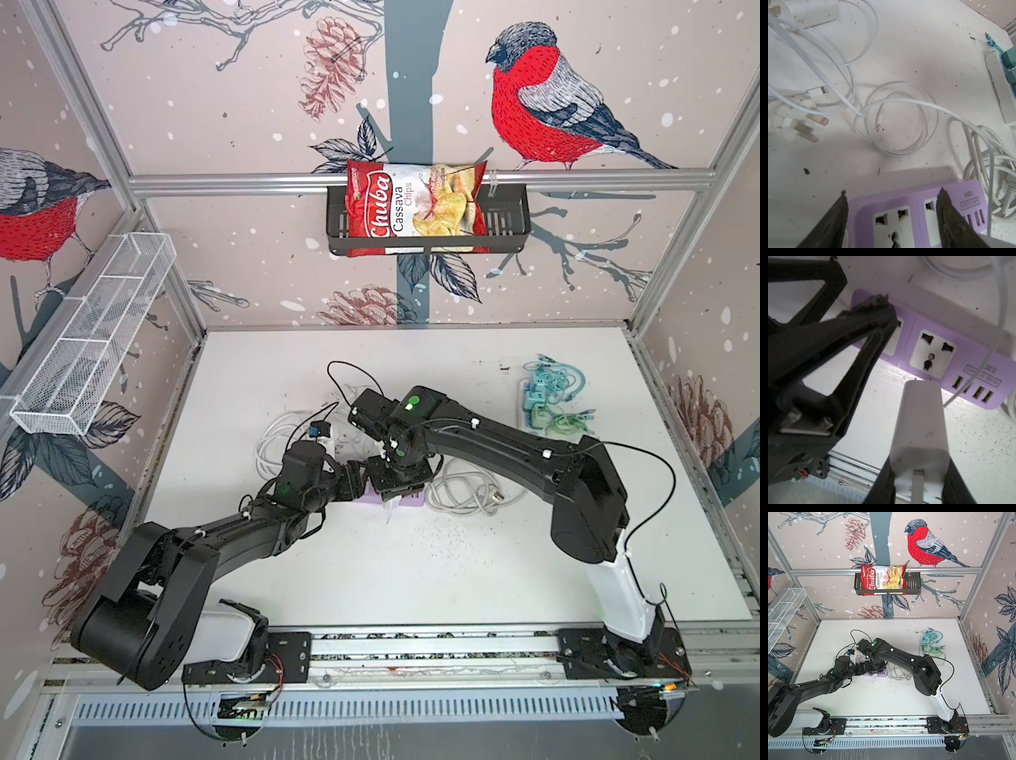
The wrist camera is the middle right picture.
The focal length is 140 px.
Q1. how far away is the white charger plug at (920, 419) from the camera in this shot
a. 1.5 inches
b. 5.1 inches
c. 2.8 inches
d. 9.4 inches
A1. c

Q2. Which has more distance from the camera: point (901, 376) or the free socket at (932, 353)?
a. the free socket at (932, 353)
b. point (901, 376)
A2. b

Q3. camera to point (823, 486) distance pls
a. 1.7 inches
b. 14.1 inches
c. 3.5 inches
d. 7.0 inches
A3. b

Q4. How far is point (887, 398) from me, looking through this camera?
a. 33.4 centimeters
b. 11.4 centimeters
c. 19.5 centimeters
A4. c

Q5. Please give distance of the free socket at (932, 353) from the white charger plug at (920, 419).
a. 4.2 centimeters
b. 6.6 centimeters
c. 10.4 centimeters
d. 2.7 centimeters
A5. b

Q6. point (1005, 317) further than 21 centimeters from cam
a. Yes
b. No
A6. b

